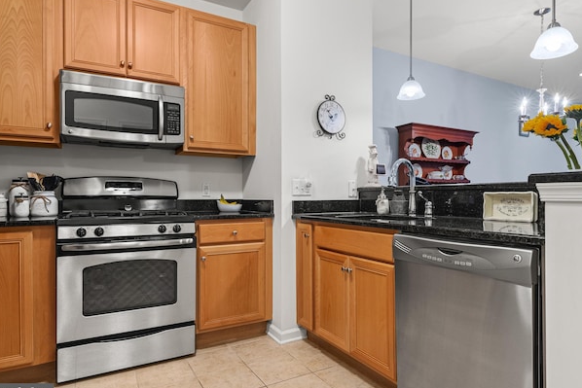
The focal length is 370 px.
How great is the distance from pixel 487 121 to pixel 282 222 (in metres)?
4.13

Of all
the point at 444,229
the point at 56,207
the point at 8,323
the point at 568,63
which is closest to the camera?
the point at 444,229

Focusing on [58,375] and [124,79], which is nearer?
[58,375]

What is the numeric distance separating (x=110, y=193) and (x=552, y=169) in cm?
729

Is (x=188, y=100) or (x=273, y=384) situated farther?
(x=188, y=100)

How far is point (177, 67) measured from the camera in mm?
2755

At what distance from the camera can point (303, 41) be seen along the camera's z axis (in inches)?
109

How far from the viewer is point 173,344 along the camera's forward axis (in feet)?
7.74

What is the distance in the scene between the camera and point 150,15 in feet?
8.76

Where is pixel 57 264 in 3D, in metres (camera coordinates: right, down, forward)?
(-1.30, 0.39, 2.07)

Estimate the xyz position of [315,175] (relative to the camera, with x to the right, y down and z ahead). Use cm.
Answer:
(19, -14, 281)

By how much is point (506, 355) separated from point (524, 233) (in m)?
0.44

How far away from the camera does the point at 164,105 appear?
2.67 metres

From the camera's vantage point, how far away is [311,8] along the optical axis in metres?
2.80

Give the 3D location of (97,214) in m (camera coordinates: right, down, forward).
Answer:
(-1.30, 0.14, 2.50)

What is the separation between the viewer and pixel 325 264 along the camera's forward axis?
2.39 meters

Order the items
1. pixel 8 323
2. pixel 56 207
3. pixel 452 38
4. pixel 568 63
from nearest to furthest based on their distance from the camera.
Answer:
pixel 8 323, pixel 56 207, pixel 452 38, pixel 568 63

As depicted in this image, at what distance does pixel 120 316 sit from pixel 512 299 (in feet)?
6.77

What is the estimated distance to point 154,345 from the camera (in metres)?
2.30

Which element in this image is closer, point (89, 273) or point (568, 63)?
point (89, 273)

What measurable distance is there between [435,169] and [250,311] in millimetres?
2966

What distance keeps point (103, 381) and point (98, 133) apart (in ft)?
5.05

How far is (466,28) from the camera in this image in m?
3.78
